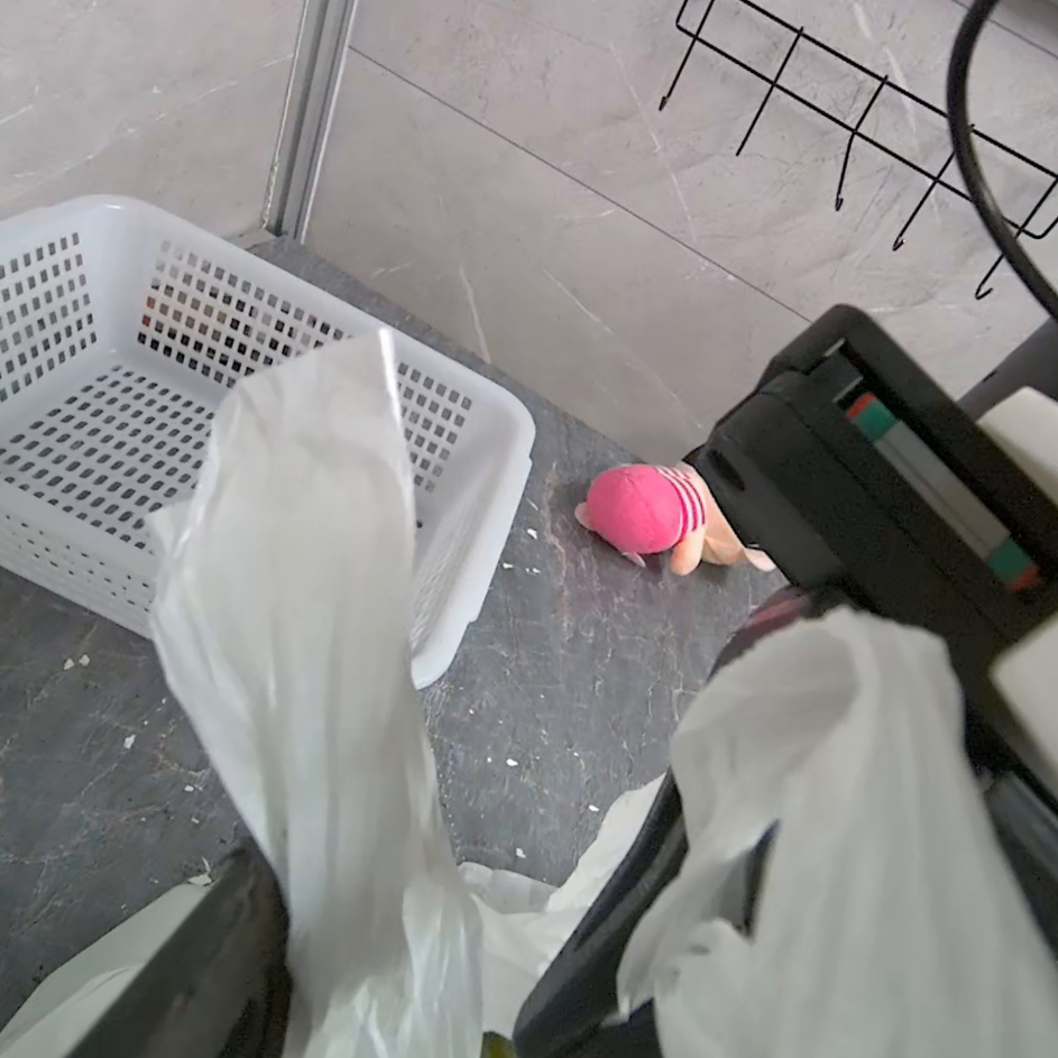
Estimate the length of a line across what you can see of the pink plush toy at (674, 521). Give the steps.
Actual size ~ 8.3 cm
Edges: (673, 468), (676, 573)
Size in pixels = sqrt((676 - 673)**2 + (573 - 468)**2) = 105 px
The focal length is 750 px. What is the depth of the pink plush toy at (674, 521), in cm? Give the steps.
Depth = focal length * actual size / size in pixels = 750 * 8.3 / 105 = 59.3 cm
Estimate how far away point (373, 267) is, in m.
0.848
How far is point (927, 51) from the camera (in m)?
0.598
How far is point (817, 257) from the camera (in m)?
0.691
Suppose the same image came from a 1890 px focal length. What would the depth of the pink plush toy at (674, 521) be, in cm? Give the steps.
Depth = focal length * actual size / size in pixels = 1890 * 8.3 / 105 = 149.4 cm
